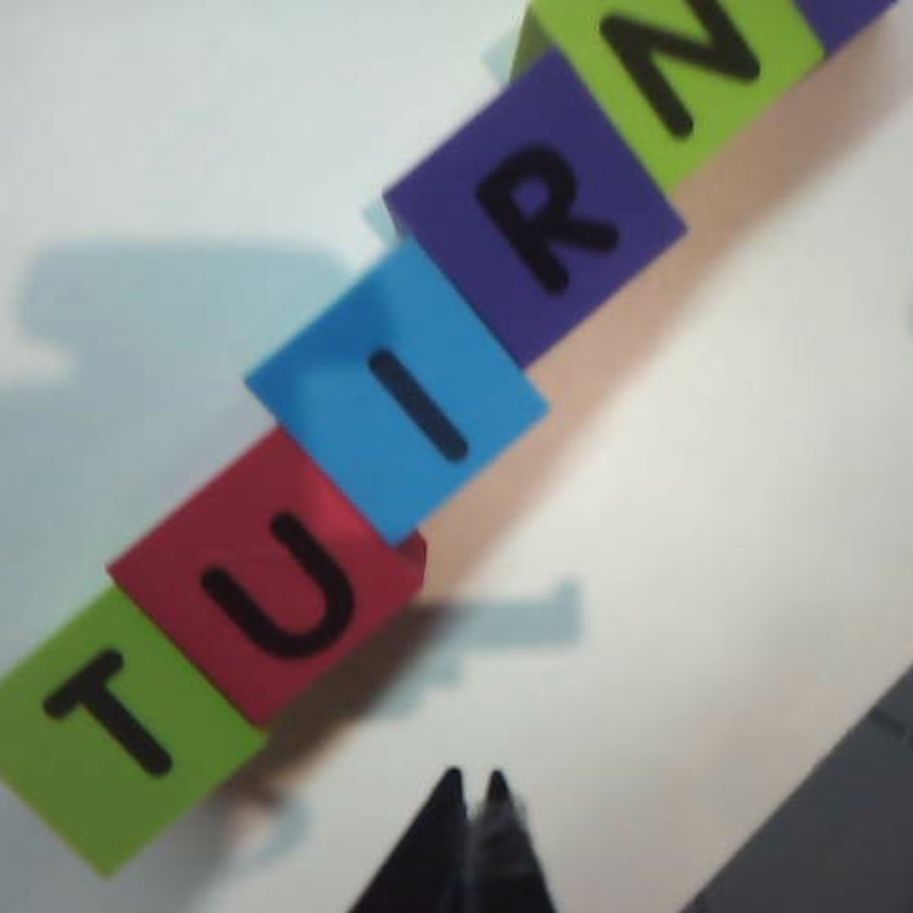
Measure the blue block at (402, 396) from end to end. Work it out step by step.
Physical size: about 4.9 cm
Opposite edges: (329, 311), (471, 475)
Size in pixels = sqrt((471 - 329)^2 + (475 - 311)^2) = 217 px
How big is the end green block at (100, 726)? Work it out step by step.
Physical size: about 4.9 cm
Opposite edges: (31, 657), (183, 809)
Size in pixels = sqrt((183 - 31)^2 + (809 - 657)^2) = 215 px
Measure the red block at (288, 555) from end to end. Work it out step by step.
Physical size: about 5.0 cm
Opposite edges: (183, 651), (349, 502)
Size in pixels = sqrt((349 - 183)^2 + (651 - 502)^2) = 223 px
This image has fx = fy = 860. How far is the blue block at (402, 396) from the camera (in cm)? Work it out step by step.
Distance = focal length * physical size / size in pixels = 860 * 4.9 / 217 = 19.4 cm
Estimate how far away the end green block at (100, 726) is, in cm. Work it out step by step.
Distance = focal length * physical size / size in pixels = 860 * 4.9 / 215 = 19.6 cm
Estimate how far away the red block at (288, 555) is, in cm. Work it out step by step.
Distance = focal length * physical size / size in pixels = 860 * 5.0 / 223 = 19.3 cm
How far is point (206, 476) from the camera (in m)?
0.24
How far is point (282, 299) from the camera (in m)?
0.24
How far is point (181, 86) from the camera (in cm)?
22.8
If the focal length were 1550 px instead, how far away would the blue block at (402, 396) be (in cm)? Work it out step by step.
Distance = focal length * physical size / size in pixels = 1550 * 4.9 / 217 = 35.0 cm
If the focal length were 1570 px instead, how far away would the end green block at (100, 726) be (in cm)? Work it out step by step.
Distance = focal length * physical size / size in pixels = 1570 * 4.9 / 215 = 35.8 cm
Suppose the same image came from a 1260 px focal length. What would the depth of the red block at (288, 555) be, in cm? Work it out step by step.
Distance = focal length * physical size / size in pixels = 1260 * 5.0 / 223 = 28.3 cm
